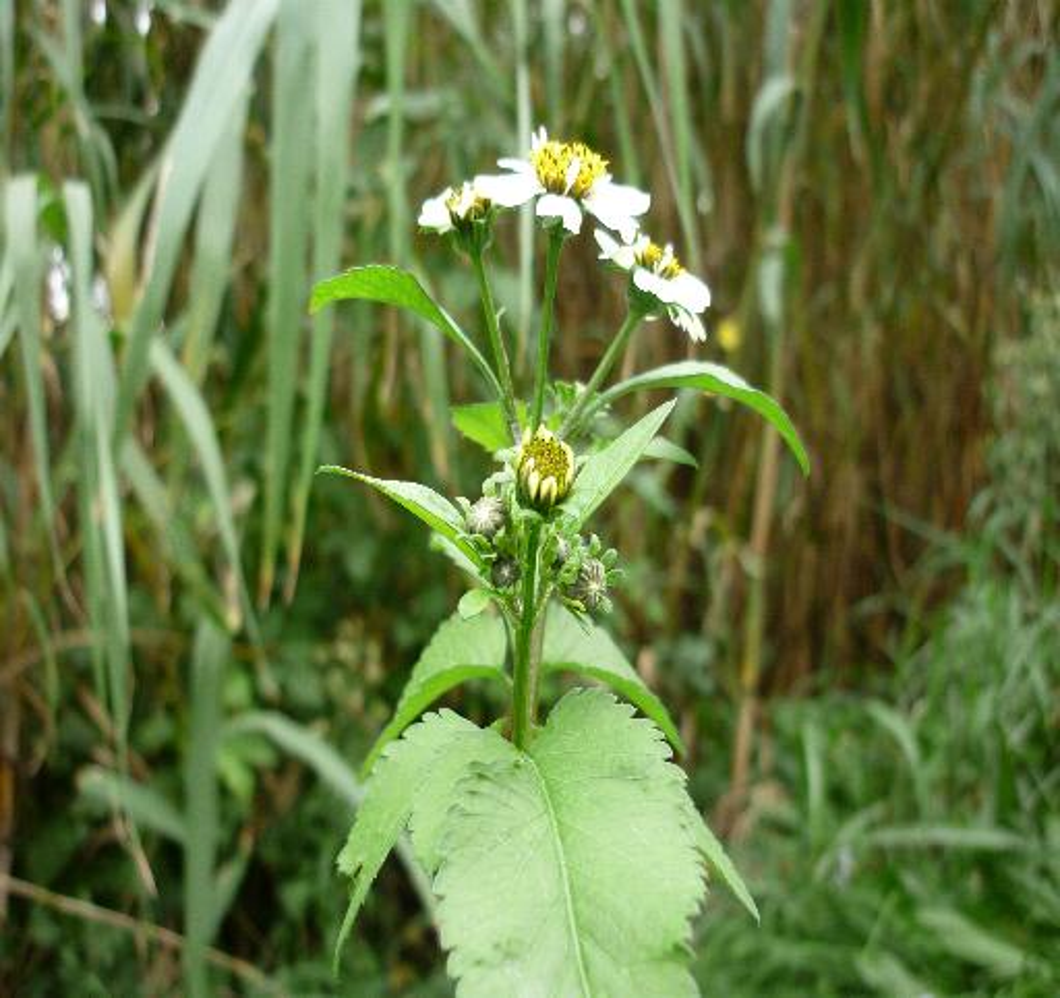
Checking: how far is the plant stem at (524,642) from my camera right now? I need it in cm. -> 26.7
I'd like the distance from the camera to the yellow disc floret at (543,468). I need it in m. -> 0.260
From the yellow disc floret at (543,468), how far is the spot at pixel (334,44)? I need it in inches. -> 5.3
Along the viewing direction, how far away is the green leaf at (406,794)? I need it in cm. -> 27.3
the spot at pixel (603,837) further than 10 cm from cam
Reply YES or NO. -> YES
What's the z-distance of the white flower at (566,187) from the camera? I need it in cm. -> 28.7
